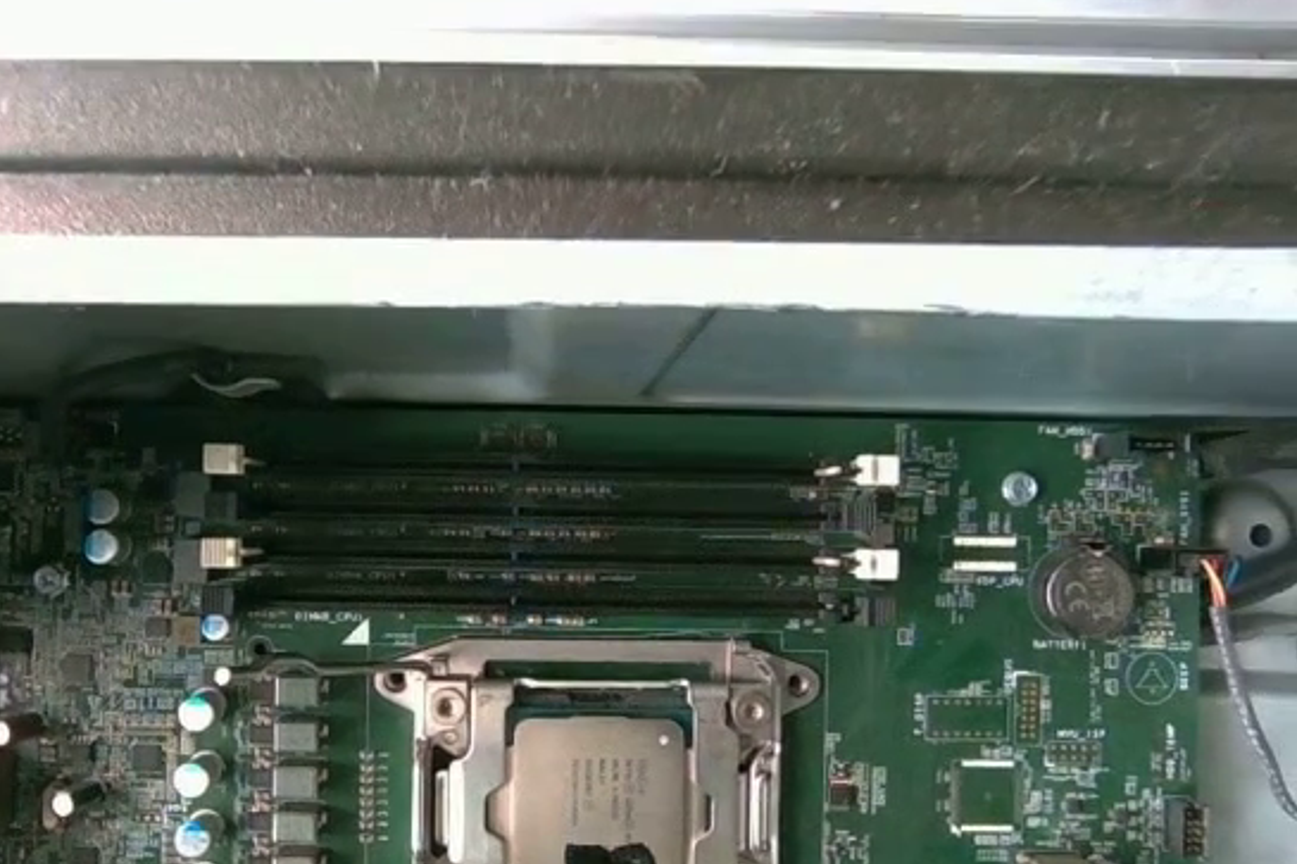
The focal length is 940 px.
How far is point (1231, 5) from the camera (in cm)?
24.2
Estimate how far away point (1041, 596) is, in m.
0.218
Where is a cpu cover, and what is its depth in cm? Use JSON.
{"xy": [591, 672], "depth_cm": 21.8}
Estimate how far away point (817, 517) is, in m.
0.217
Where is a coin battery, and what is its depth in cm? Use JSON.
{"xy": [1084, 591], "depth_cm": 21.6}
